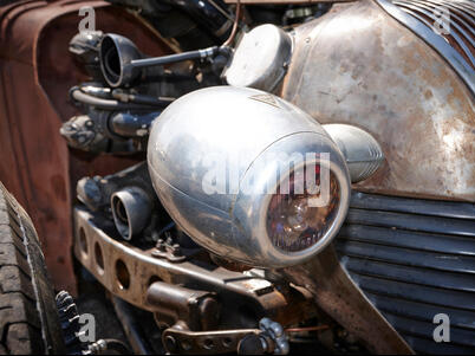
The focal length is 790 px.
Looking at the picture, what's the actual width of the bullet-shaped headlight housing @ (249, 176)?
Close to 0.224 m.
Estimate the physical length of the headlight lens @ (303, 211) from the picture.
Looks like 0.127 m.
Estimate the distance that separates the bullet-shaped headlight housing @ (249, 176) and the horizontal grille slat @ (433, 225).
approx 0.324 m
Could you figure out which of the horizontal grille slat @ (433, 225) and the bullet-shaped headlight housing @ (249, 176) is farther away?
The farther one is the horizontal grille slat.
